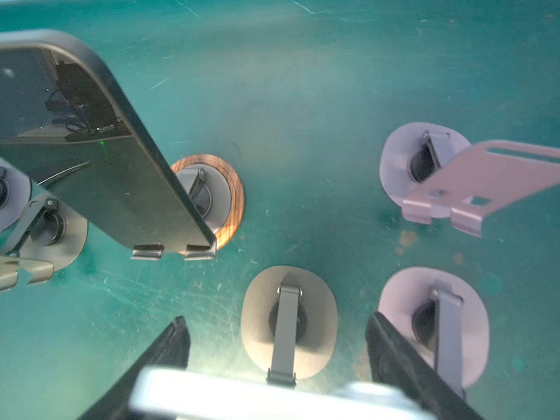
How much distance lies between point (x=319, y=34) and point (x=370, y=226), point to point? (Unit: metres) 0.199 m
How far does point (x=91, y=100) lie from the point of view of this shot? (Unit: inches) 3.0 in
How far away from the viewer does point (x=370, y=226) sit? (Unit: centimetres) 21.6 cm
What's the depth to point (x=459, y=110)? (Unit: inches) 8.8 in
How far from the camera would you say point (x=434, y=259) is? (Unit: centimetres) 20.8 cm
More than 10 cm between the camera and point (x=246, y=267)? yes
